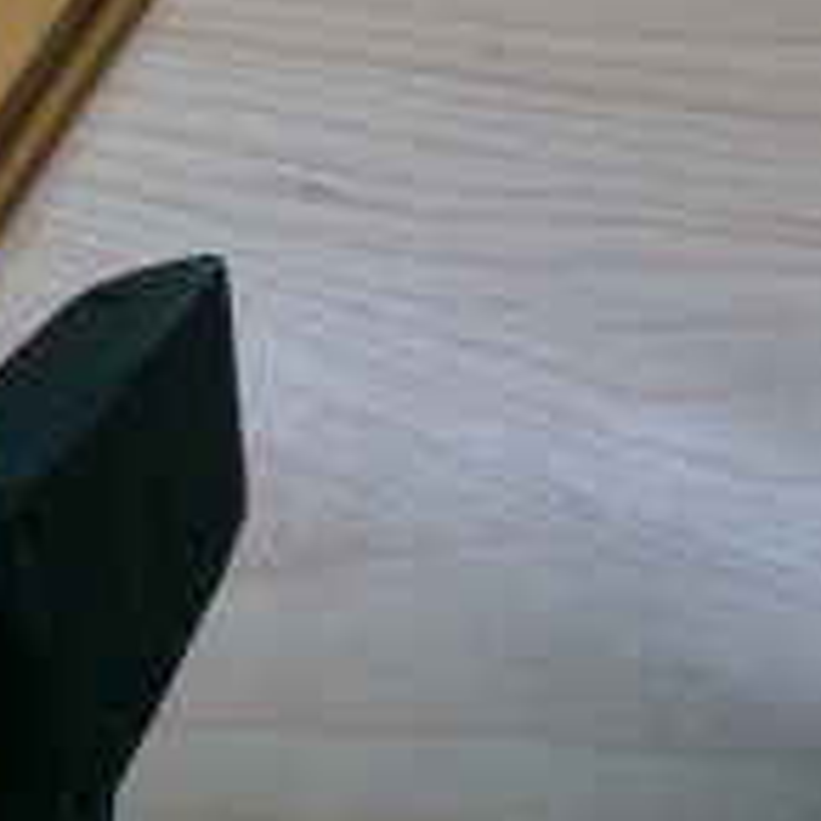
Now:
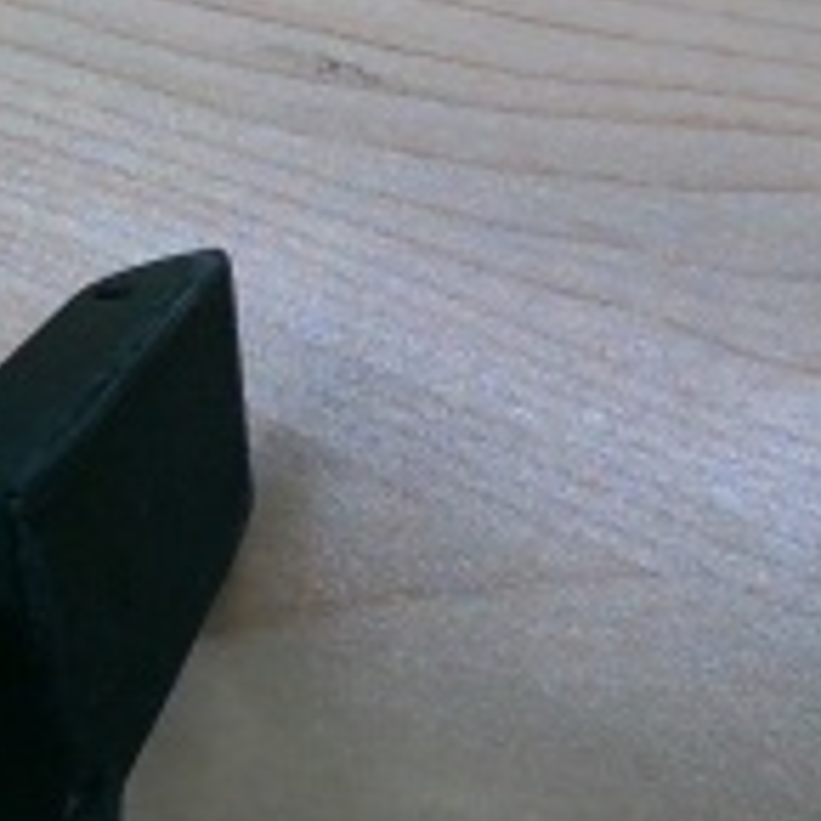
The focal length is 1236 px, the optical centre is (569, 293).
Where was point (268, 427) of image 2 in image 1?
[261, 441]
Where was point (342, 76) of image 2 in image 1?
[319, 196]
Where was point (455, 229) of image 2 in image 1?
[397, 303]
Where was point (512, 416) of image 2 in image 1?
[434, 433]
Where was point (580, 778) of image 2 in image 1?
[473, 674]
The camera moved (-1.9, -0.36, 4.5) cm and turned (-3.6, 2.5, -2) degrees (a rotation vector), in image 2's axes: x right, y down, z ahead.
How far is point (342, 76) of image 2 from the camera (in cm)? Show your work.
In image 1: (319, 196)
Lens distortion: small
Without the rotation = (319, 196) rotated by (3.6, -2.5, 2) degrees = (265, 106)
Disparity in x = 265 − 342 = -77 px
Pixels from centre = 265 − 569 = -304 px
Depth = (focal length × move right − pixels from centre × move ahead) / disparity = (1236 × (-1.9) − (-304) × 4.5) / (-77) = (-2348.4 − (-1368)) / (-77) = -980.4 / (-77) = 12.7 cm
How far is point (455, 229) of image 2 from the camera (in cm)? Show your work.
In image 1: (397, 303)
Lens distortion: small
Without the rotation = (397, 303) rotated by (3.6, -2.5, 2) degrees = (342, 218)
Disparity in x = 342 − 455 = -113 px
Pixels from centre = 342 − 569 = -227 px
Depth = (focal length × move right − pixels from centre × move ahead) / disparity = (1236 × (-1.9) − (-227) × 4.5) / (-113) = (-2348.4 − (-1021.5)) / (-113) = -1326.9 / (-113) = 11.7 cm
